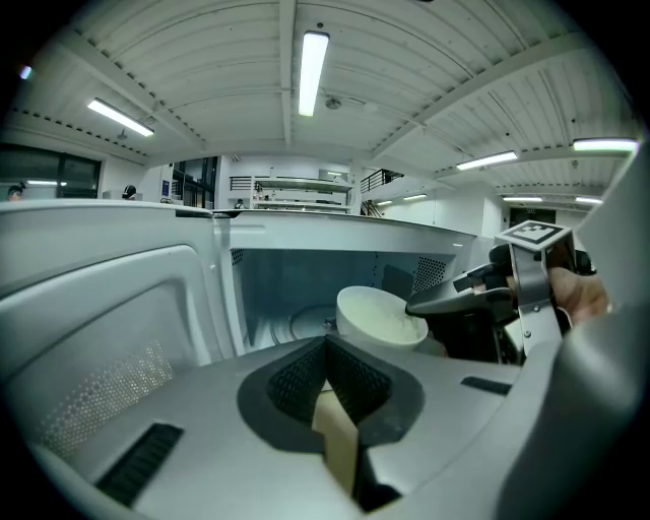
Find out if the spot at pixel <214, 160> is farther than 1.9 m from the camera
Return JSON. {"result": true}
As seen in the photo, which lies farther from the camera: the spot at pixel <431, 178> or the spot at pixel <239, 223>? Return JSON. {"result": "spot at pixel <431, 178>"}
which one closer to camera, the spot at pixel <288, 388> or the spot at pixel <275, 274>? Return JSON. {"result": "spot at pixel <288, 388>"}
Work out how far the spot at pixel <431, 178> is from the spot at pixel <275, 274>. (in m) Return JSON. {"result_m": 5.06}
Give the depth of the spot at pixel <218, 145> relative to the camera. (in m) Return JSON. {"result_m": 2.45}
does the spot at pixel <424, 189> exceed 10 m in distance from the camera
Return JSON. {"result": false}
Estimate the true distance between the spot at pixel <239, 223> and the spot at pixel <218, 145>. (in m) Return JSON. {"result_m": 4.04}
